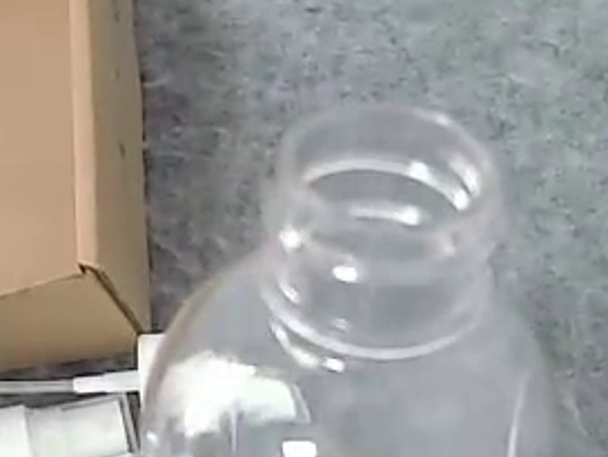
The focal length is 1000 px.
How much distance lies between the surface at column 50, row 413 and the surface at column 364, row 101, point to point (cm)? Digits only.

12.7

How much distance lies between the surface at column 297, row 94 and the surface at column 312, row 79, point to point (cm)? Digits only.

0.7

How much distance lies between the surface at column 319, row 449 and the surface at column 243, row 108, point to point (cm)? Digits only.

20.2

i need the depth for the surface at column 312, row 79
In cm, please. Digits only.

31.0

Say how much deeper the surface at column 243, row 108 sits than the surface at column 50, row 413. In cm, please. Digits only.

5.4

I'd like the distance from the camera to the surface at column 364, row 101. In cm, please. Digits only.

30.4

